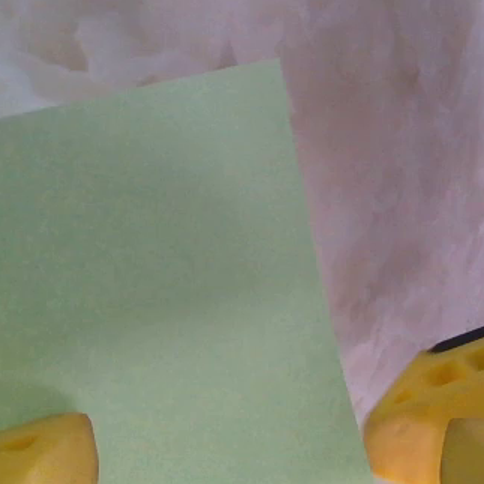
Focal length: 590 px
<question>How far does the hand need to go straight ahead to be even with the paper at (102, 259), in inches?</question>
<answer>About 0.6 in.</answer>
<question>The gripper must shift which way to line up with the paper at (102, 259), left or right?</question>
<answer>That's left.</answer>
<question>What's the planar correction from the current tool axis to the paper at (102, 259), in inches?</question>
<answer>Shift 1.1 in to the left and 1.0 in up.</answer>
